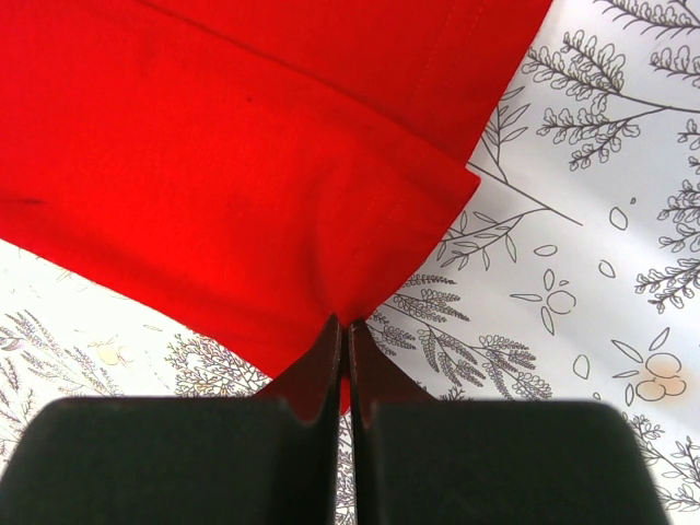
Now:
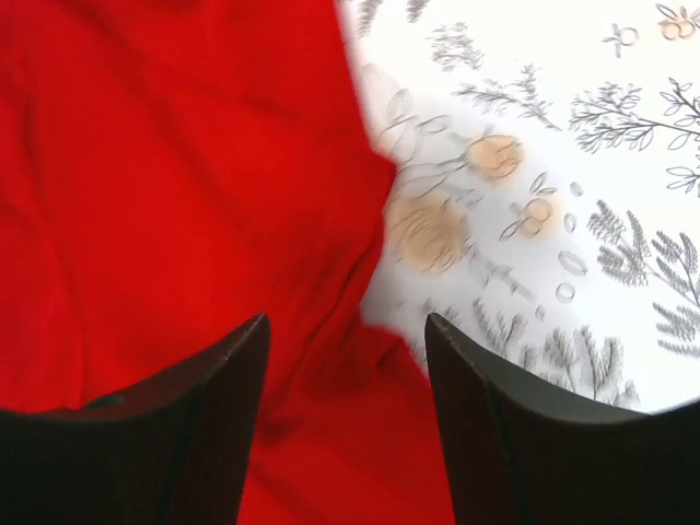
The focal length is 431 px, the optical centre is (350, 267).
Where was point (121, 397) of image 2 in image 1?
on the gripper
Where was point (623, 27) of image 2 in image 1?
out of view
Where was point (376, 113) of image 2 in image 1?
out of view
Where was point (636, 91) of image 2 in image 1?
out of view
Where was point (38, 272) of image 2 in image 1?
out of view
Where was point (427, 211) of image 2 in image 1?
out of view
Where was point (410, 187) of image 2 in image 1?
out of view
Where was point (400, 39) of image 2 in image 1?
out of view
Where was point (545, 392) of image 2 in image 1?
on the gripper
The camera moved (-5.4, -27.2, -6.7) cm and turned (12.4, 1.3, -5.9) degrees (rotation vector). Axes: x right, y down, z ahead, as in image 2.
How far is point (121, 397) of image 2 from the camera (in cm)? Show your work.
In image 1: it moves with the camera, so can't triangulate
Depth by eye ≈ 7.8 cm
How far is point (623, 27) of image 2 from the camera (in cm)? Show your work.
In image 1: out of view, so can't triangulate
Depth by eye ≈ 14.5 cm
